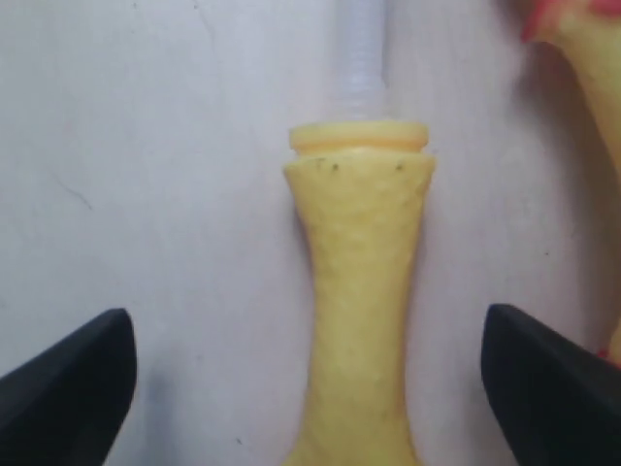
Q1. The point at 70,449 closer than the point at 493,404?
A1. yes

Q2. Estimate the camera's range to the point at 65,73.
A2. 14.4 centimetres, roughly.

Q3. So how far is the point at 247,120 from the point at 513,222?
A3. About 8.7 centimetres apart.

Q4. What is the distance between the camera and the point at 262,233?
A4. Depth: 14.4 centimetres.

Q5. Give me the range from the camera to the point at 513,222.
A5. It's 14.7 centimetres away.

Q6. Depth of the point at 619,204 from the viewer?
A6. Approximately 14.8 centimetres.

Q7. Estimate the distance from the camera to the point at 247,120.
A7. Approximately 14.5 centimetres.

